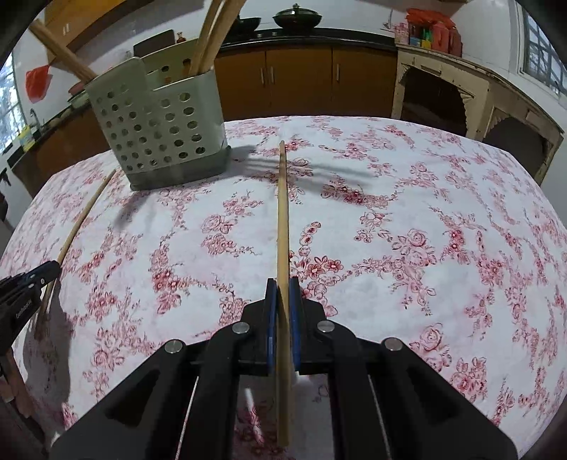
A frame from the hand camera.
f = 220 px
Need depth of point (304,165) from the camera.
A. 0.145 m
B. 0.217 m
B
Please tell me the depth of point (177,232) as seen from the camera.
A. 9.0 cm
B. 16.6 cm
B
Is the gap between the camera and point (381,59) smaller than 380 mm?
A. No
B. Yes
A
